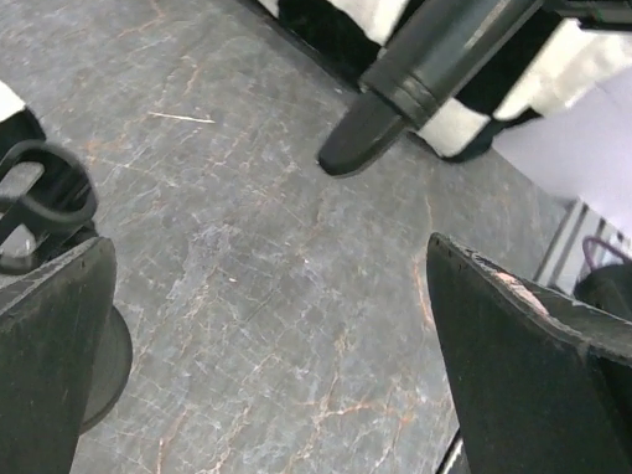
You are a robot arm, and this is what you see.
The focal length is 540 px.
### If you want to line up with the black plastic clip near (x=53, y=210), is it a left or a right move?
Left, as far as I can tell.

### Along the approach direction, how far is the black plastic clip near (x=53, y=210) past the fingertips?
Around 4.0 cm forward.

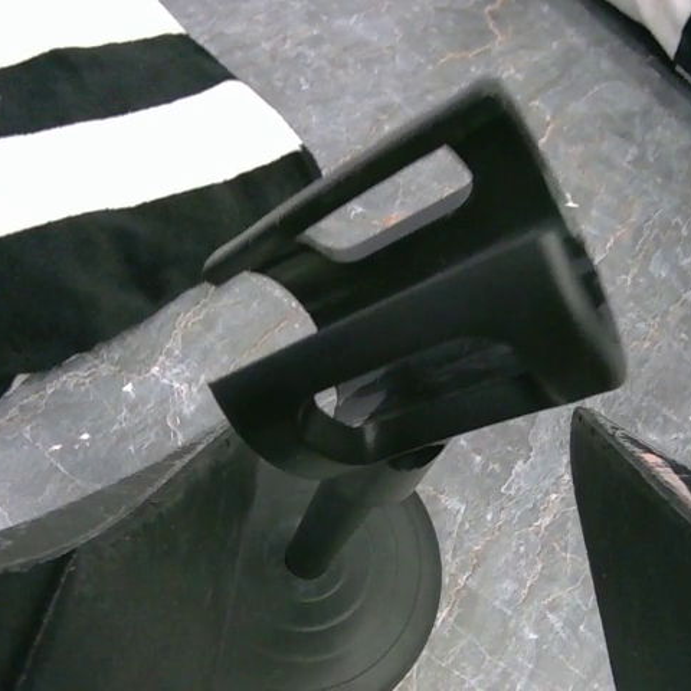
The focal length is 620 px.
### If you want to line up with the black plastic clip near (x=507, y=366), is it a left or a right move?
Right, as far as I can tell.

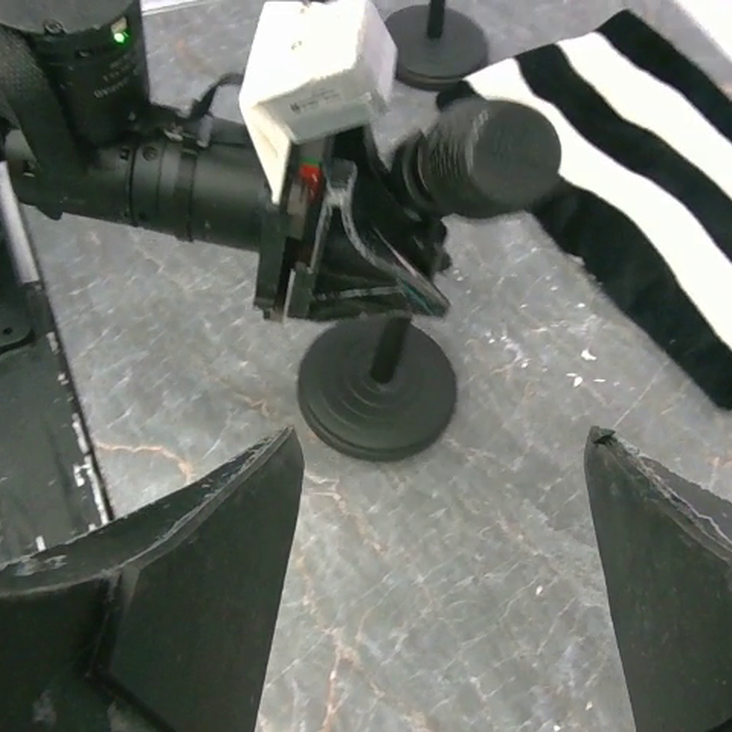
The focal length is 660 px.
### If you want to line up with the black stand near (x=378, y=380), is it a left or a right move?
Left, as far as I can tell.

